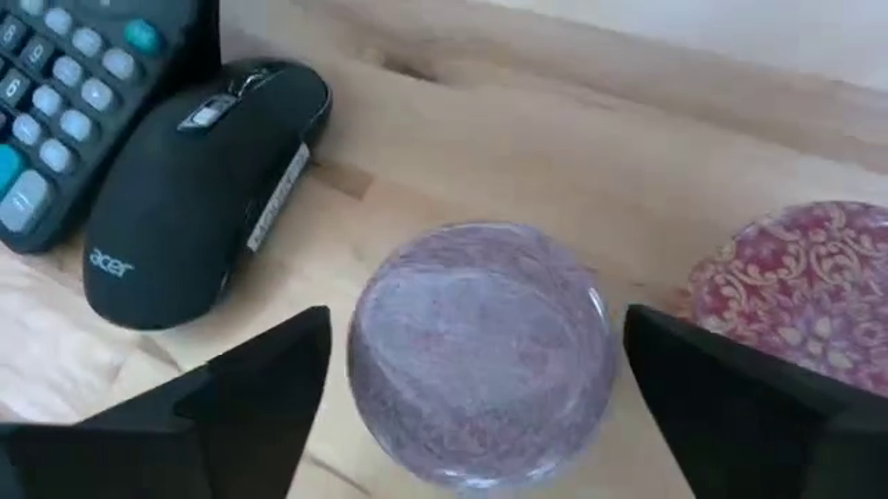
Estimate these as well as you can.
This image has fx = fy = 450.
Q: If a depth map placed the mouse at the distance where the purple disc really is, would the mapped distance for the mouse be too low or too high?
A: too low
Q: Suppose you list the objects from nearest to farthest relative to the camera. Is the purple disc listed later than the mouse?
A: no
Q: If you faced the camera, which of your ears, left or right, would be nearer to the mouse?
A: right
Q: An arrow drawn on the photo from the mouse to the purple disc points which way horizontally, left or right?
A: right
